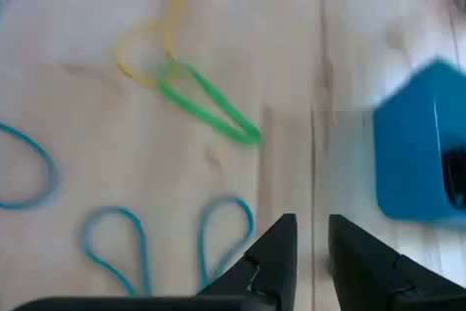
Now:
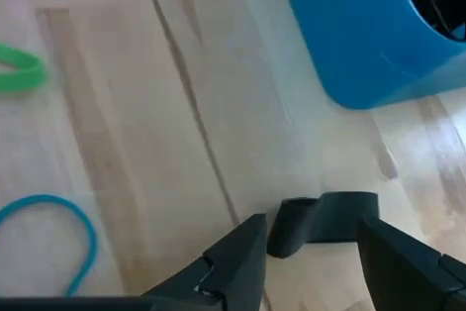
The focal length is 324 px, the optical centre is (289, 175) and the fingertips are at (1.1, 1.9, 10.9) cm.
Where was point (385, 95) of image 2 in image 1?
[408, 217]
